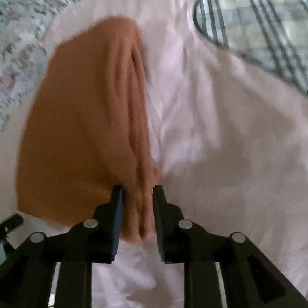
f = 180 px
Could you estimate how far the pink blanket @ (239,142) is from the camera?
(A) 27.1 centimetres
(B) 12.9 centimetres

B

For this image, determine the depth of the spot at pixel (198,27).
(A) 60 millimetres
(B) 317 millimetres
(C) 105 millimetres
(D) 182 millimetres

D

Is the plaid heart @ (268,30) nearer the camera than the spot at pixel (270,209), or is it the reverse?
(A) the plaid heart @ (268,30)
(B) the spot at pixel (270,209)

B

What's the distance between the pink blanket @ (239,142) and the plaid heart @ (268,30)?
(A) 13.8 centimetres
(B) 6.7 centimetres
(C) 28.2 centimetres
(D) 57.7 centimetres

A

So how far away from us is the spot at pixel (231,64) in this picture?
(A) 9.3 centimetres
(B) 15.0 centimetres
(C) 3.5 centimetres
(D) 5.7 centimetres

B

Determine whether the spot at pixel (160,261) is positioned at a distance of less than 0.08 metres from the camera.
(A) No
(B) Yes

A

